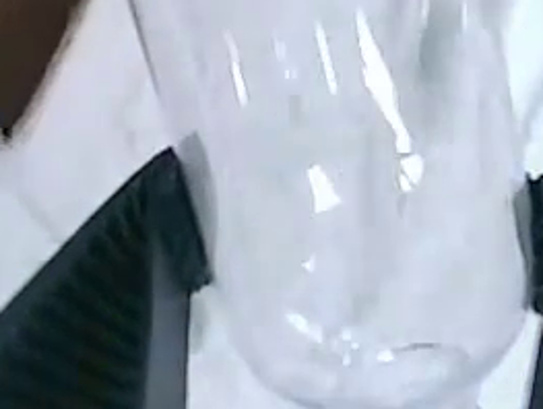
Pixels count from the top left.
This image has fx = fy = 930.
Q1. Determine whether the surface at (15,46) is located at a distance greater than 60 centimeters from the camera.
A1. Nope

Q2. Need depth of the surface at (537,120) from the camera. Tell me briefly.
A2. Approximately 31.6 centimeters.

Q3. How distant is the surface at (510,65) from the surface at (537,120)? Tell me briefly.
A3. Just about 2.2 centimeters.

Q4. Give the depth of the surface at (135,133) relative to the camera. Answer in a sentence.
A4. It's about 29.8 centimeters away.

Q5. distance the surface at (135,133) and the surface at (201,397)
Tell me briefly.
A5. Around 8.5 centimeters, point to point.

Q6. How far is the surface at (93,118) from where the picture was taken? Tell me briefly.
A6. 29.6 centimeters or so.

